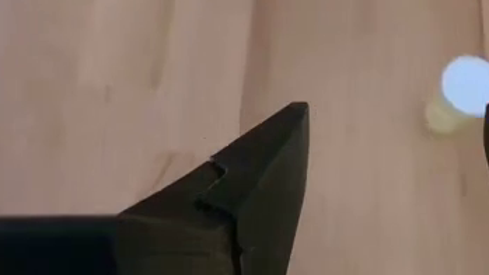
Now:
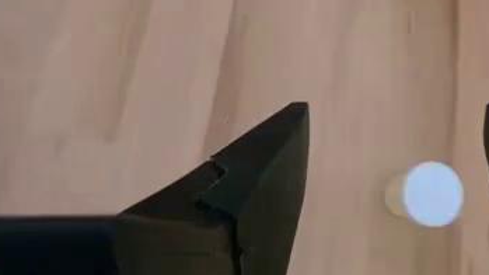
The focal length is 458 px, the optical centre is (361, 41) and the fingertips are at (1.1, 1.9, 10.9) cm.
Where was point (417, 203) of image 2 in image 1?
[455, 94]
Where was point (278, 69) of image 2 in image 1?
[308, 7]
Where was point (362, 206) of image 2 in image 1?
[399, 128]
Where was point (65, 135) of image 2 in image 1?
[112, 84]
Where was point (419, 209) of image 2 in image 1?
[459, 99]
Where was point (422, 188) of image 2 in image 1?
[459, 80]
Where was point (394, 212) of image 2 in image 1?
[431, 130]
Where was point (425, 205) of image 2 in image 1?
[464, 95]
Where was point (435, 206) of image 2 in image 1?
[474, 96]
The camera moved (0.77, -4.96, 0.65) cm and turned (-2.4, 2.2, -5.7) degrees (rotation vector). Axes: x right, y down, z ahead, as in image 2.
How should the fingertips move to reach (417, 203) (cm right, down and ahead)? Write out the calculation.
Match in image 1: (455, 94)
Lens distortion: small
Without the rotation = (455, 94) rotated by (2.4, -2.2, 5.7) degrees = (432, 82)
Disparity in y = 82 - 203 = -121 px
Pixels from centre = 82 - 41 = 41 px
Depth = (focal length · move down - pixels from centre · move ahead) / disparity = (458 · (-4.96) - 41 · 0.65) / (-121) = (-2271.68 - 26.65) / (-121) = -2298.33 / (-121) = 19.0 cm
Right of the camera = (x - centre x) · depth / focal length = (417 - 361) · 19.0 / 458 = 2.3 cm
Down from the camera = (y - centre y) · depth / focal length = (203 - 41) · 19.0 / 458 = 6.7 cm
From the fingertips = (right, down, depth) - fingertips = (2.3, 6.7, 19.0) - (1.1, 1.9, 10.9) = (1.2, 4.8, 8.1) cm
If I closed now, would that point be between the fingertips? no
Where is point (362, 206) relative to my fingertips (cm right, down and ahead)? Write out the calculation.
Match in image 1: (399, 128)
Lens distortion: small
Without the rotation = (399, 128) rotated by (2.4, -2.2, 5.7) degrees = (373, 111)
Disparity in y = 111 - 206 = -95 px
Pixels from centre = 111 - 41 = 70 px
Depth = (focal length · move down - pixels from centre · move ahead) / disparity = (458 · (-4.96) - 70 · 0.65) / (-95) = (-2271.68 - 45.5) / (-95) = -2317.18 / (-95) = 24.4 cm
Right of the camera = (x - centre x) · depth / focal length = (362 - 361) · 24.4 / 458 = 0.1 cm
Down from the camera = (y - centre y) · depth / focal length = (206 - 41) · 24.4 / 458 = 8.8 cm
From the fingertips = (right, down, depth) - fingertips = (0.1, 8.8, 24.4) - (1.1, 1.9, 10.9) = (-1.0, 6.9, 13.5) cm
If I closed now, would that point be between the fingertips? no
